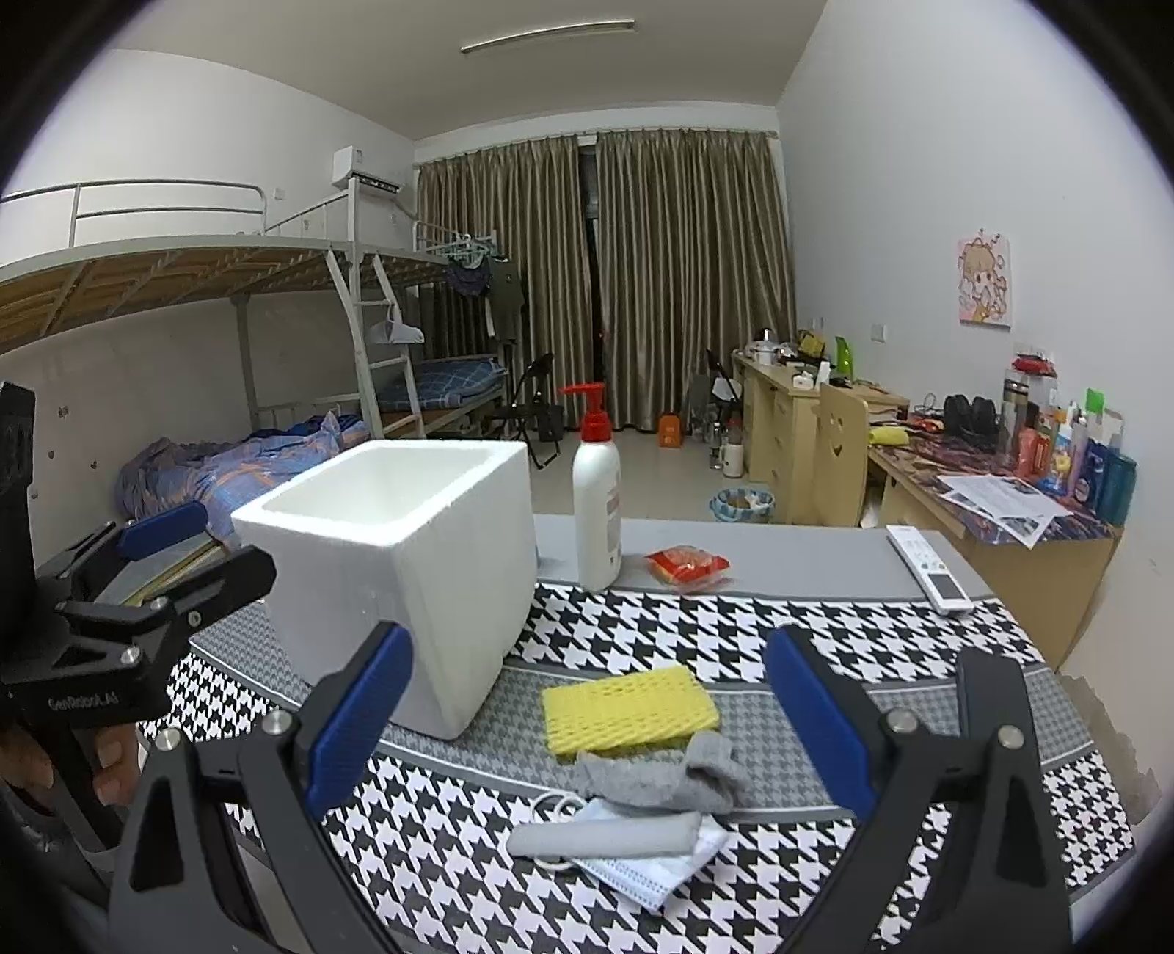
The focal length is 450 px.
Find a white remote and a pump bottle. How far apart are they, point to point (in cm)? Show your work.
White remote: pixel (929, 566), depth: about 39.3 cm
Pump bottle: pixel (596, 507), depth: about 40.4 cm
Offset across the image: about 37.8 cm
Depth offset = 40.4 - 39.3 = 1.1 cm
Total distance = sqrt(offset across the image^2 + depth offset^2) = sqrt(37.8^2 + 1.1^2) = 37.8 cm
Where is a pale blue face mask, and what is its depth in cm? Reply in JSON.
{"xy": [646, 867], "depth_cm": 15.4}
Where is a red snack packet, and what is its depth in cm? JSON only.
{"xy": [688, 566], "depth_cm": 43.3}
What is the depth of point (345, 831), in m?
0.19
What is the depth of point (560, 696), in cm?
29.5
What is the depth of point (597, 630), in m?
0.38
